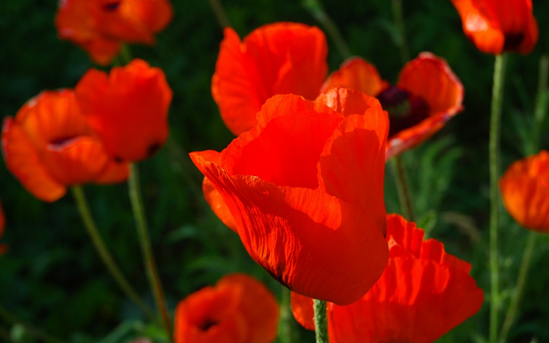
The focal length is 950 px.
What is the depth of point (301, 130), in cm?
37.2
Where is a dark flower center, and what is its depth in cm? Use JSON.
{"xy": [402, 109], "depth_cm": 55.9}
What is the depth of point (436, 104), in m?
0.57
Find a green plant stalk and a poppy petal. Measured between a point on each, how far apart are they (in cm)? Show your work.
Green plant stalk: pixel (147, 247), depth: about 69.2 cm
Poppy petal: pixel (267, 69), depth: about 48.8 cm
Difference across the image: about 14.0 cm
Depth difference = 69.2 - 48.8 = 20.4 cm
Total distance = sqrt(difference across the image^2 + depth difference^2) = sqrt(14.0^2 + 20.4^2) = 24.7 cm
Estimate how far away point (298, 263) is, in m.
0.38
